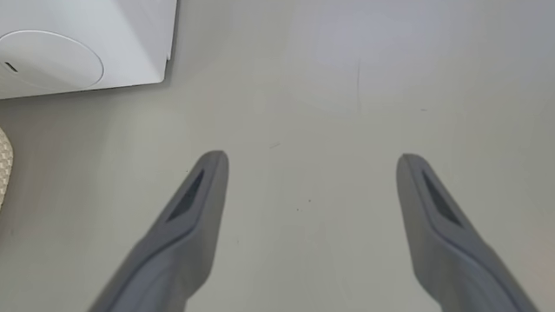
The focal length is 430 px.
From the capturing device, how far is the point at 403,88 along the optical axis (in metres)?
0.475

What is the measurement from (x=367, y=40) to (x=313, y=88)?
0.097 meters

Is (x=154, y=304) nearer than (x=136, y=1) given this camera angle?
Yes

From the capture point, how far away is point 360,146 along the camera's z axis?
449mm

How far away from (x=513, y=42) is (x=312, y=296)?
0.372m

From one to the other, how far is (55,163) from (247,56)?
250 millimetres

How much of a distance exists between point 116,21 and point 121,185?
17.3 centimetres

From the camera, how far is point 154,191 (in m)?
0.458

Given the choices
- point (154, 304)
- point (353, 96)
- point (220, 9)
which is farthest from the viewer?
point (220, 9)

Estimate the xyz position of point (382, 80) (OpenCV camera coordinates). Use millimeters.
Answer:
(123, -87, 482)

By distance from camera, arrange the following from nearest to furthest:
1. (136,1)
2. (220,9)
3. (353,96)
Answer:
(136,1)
(353,96)
(220,9)

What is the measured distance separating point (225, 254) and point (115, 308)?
36.4 cm

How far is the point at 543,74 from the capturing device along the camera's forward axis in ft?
1.506

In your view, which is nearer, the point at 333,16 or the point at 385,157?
the point at 385,157

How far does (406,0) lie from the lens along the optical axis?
53.0cm

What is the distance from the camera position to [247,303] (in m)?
0.399

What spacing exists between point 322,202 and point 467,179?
0.479ft

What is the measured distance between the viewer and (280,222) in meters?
0.427

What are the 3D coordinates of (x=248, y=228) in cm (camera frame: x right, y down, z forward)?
(-2.6, 6.9, 42.9)

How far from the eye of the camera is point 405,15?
520 millimetres

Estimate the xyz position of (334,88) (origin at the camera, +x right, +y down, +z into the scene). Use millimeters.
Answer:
(68, -78, 485)

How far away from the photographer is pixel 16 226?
465 millimetres
